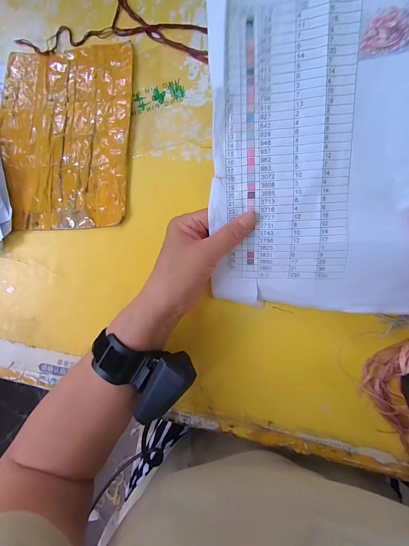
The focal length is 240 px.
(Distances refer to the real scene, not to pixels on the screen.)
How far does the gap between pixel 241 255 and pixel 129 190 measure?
0.570 ft

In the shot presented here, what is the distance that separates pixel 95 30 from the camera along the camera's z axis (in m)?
0.332

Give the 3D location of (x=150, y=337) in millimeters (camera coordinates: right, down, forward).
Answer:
(-52, 59, 228)

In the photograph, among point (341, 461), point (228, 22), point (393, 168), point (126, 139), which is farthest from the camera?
point (126, 139)

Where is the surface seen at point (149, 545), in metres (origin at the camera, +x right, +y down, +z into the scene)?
(-0.036, 0.172, 0.163)

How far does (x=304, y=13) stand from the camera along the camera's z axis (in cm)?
18.8

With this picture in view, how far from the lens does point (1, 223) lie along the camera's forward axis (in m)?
0.292

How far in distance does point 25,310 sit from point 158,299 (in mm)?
207

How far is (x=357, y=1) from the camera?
184 millimetres

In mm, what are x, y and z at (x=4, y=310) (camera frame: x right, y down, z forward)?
(-258, 46, 297)

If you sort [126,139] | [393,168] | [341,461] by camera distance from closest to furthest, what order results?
[393,168]
[341,461]
[126,139]

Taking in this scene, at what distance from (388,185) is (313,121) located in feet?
0.285

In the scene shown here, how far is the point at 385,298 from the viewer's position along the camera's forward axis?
0.249 meters

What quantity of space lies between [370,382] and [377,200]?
0.633ft

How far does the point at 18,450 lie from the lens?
0.218 m

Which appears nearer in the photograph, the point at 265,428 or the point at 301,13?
the point at 301,13

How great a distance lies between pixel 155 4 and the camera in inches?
13.11

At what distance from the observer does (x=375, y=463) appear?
0.277 m

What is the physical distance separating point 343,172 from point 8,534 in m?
0.366

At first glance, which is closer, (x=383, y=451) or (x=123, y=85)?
(x=383, y=451)

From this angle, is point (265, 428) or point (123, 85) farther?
point (123, 85)

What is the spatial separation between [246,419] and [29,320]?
0.284 m

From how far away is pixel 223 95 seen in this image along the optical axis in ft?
0.655
